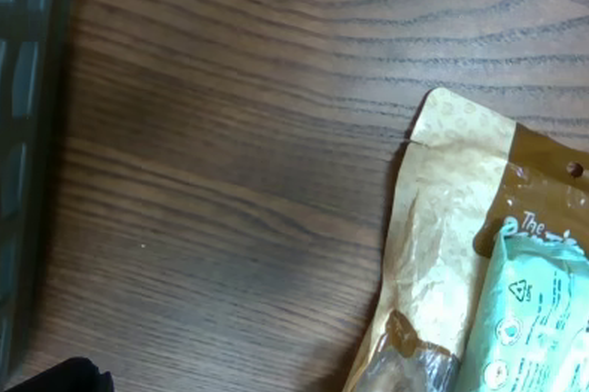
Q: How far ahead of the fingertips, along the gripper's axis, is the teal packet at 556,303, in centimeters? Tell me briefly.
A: Estimated 9.6 centimetres.
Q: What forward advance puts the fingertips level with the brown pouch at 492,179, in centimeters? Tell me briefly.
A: Around 12.7 centimetres to go.
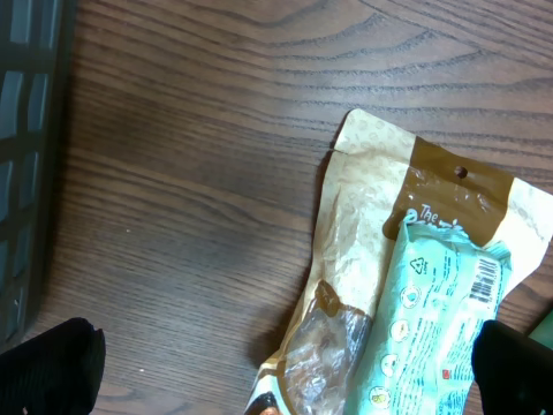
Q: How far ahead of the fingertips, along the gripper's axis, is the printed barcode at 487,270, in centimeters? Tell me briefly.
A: Estimated 10.7 centimetres.
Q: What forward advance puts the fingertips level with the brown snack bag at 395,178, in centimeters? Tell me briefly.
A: Around 13.0 centimetres to go.
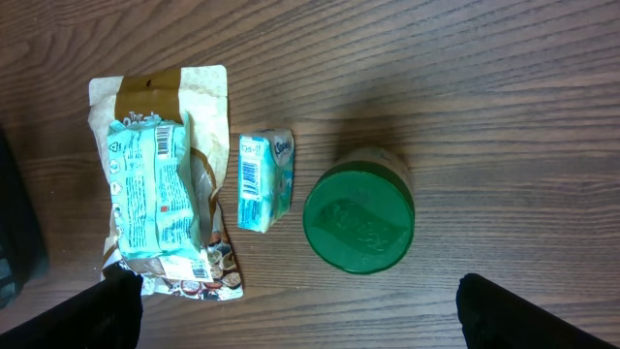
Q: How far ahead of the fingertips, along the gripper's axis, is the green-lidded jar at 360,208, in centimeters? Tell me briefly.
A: Estimated 8.3 centimetres.
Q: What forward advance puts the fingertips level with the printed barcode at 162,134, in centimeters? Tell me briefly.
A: Around 18.4 centimetres to go.
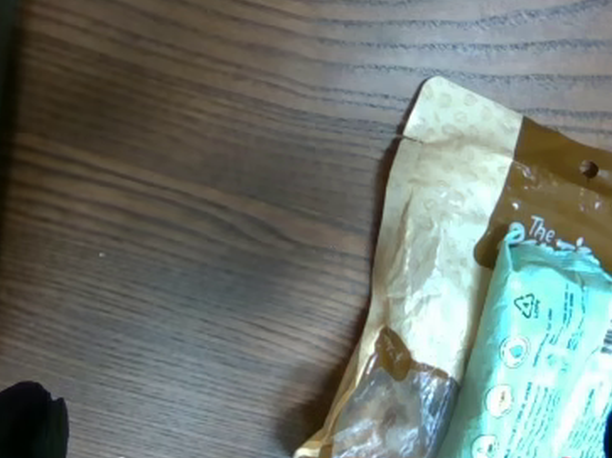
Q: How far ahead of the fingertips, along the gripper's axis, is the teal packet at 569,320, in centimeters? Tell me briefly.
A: Estimated 9.8 centimetres.
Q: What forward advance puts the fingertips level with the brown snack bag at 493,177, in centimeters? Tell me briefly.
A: Around 13.0 centimetres to go.
